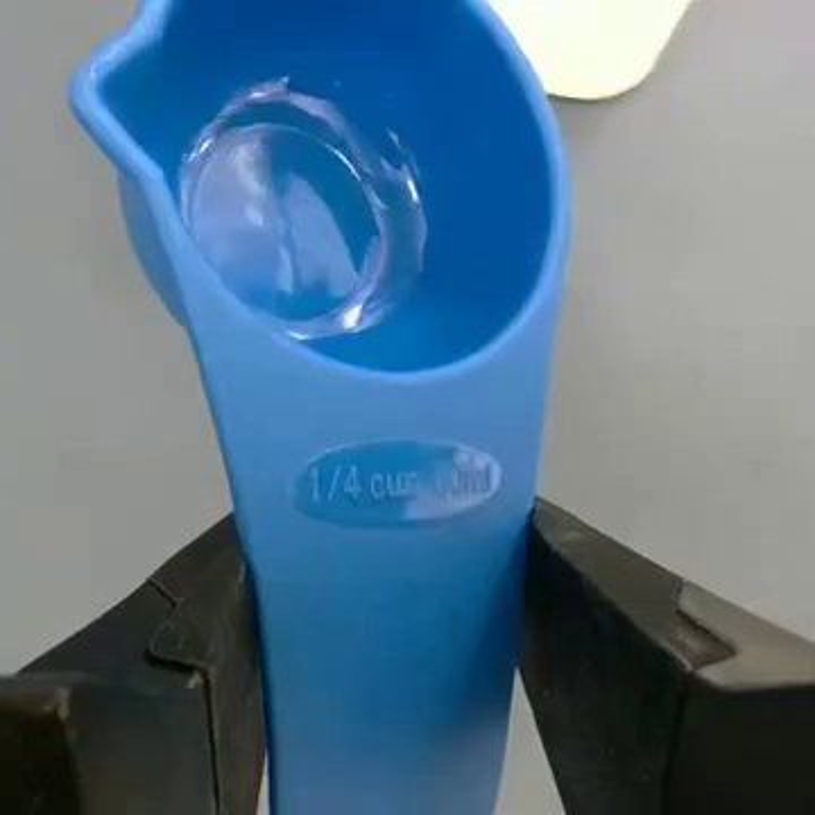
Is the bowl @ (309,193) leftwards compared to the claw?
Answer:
yes
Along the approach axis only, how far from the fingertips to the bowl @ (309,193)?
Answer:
17 millimetres
